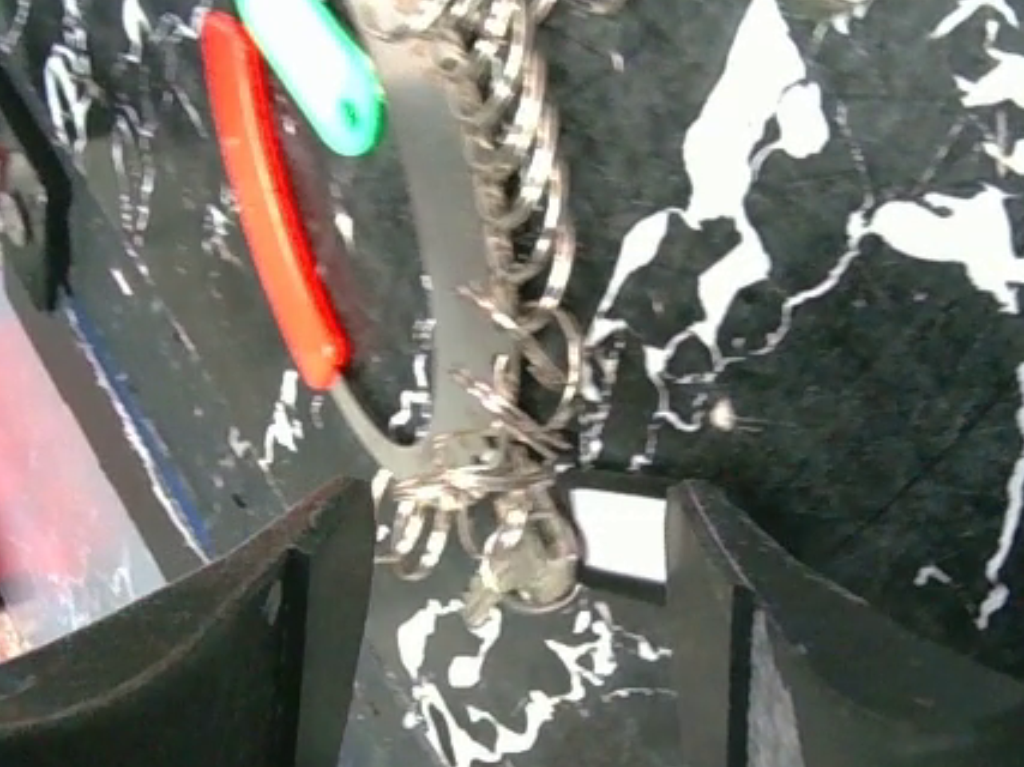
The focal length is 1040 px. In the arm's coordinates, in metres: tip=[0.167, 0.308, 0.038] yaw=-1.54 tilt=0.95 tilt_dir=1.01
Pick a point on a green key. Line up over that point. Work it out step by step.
Green key: at (315, 56)
Going straight down, the gripper lands at: (632, 449)
Error right in the image ≈ -0.077 m
Error up in the image ≈ 0.054 m
Image right, in the arm's axes = (cos(yaw), sin(yaw)) = (cos(-1.54), sin(-1.54)) = (0.031, -1.000)
Image up, in the arm's axes = (-sin(yaw), cos(yaw)) = (1.000, 0.031)
Move = error right × image right + error up × image up = -0.077 × (0.031, -1.000) + 0.054 × (1.000, 0.031) = (0.052, 0.079) m
Goal = tip + move = (0.167, 0.308) + (0.052, 0.079) = (0.219, 0.387) m
Length of the move = √(0.052² + 0.079²) = 0.095 m
Lined up to begin with (within 0.02 m)? 0.095 ≥ 0.02, so no
